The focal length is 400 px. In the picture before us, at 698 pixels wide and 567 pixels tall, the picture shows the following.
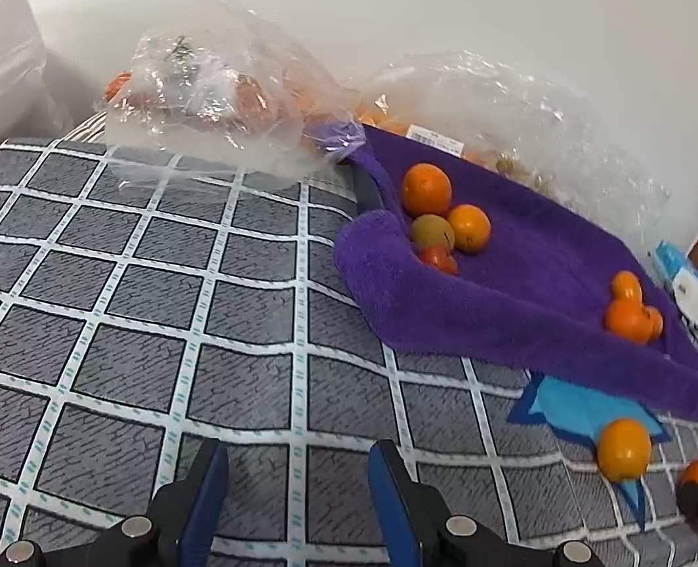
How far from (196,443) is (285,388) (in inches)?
1.54

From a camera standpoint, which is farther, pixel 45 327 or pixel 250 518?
pixel 45 327

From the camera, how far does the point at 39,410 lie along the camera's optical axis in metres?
0.097

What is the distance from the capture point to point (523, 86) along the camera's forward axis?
402 mm

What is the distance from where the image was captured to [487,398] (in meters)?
0.175

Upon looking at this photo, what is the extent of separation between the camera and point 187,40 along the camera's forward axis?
273mm

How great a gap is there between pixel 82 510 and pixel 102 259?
117mm

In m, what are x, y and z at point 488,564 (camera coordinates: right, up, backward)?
(0.029, -0.051, -0.059)

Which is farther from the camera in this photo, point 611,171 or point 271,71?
point 611,171

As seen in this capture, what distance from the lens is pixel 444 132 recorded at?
15.69 inches

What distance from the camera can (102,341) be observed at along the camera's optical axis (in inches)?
5.06

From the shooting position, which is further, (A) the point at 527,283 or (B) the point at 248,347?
(A) the point at 527,283

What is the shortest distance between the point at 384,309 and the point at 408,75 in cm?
32.4

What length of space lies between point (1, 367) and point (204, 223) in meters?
0.127

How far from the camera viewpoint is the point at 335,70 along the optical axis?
0.427 m

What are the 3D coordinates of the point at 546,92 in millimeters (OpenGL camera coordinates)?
(254, 249, -427)

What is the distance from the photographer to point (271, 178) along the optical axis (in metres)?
0.248
